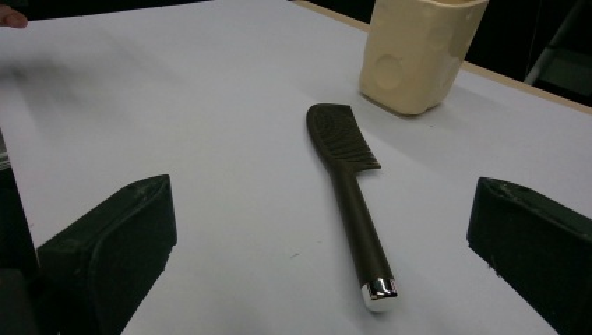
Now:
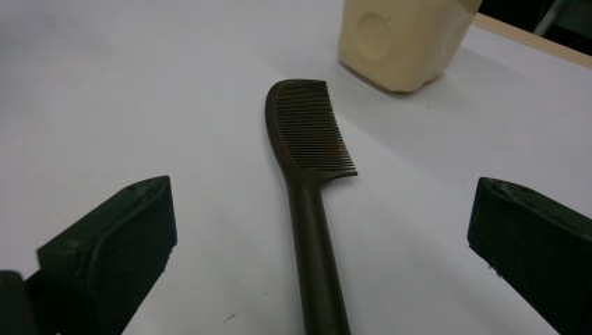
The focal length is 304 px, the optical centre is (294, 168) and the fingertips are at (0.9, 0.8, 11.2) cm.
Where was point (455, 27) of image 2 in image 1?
[448, 68]
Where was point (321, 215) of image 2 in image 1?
[359, 192]
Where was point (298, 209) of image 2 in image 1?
[341, 185]
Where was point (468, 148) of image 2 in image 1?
[465, 155]
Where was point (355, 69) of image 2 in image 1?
[372, 97]
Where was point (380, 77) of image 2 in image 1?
[393, 102]
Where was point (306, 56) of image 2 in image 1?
[333, 88]
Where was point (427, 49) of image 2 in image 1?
[429, 81]
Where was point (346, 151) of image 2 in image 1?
[371, 152]
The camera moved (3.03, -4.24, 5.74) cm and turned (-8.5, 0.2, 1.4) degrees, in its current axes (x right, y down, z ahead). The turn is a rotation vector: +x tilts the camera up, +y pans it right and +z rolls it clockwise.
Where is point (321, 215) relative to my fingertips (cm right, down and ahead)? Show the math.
In image 1: (359, 192)
Lens distortion: small
Without the rotation = (359, 192) rotated by (8.5, -0.2, -1.4) degrees = (358, 145)
Disparity in y = 145 - 215 = -70 px
Pixels from centre = 145 - 168 = -23 px
Depth = (focal length · move down - pixels from centre · move ahead) / disparity = (304 · (-4.24) - (-23) · 5.74) / (-70) = (-1288.96 - (-132.02)) / (-70) = -1156.94 / (-70) = 16.5 cm
Right of the camera = (x - centre x) · depth / focal length = (321 - 294) · 16.5 / 304 = 1.5 cm
Down from the camera = (y - centre y) · depth / focal length = (215 - 168) · 16.5 / 304 = 2.6 cm
From the fingertips = (right, down, depth) - fingertips = (1.5, 2.6, 16.5) - (0.9, 0.8, 11.2) = (0.6, 1.8, 5.3) cm
Would closing now pinch that exact spot? no
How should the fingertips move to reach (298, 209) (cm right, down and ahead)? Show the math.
In image 1: (341, 185)
Lens distortion: small
Without the rotation = (341, 185) rotated by (8.5, -0.2, -1.4) degrees = (340, 139)
Disparity in y = 139 - 209 = -70 px
Pixels from centre = 139 - 168 = -29 px
Depth = (focal length · move down - pixels from centre · move ahead) / disparity = (304 · (-4.24) - (-29) · 5.74) / (-70) = (-1288.96 - (-166.46)) / (-70) = -1122.5 / (-70) = 16.0 cm
Right of the camera = (x - centre x) · depth / focal length = (298 - 294) · 16.0 / 304 = 0.2 cm
Down from the camera = (y - centre y) · depth / focal length = (209 - 168) · 16.0 / 304 = 2.2 cm
From the fingertips = (right, down, depth) - fingertips = (0.2, 2.2, 16.0) - (0.9, 0.8, 11.2) = (-0.7, 1.4, 4.8) cm
Would closing now pinch that exact spot? no
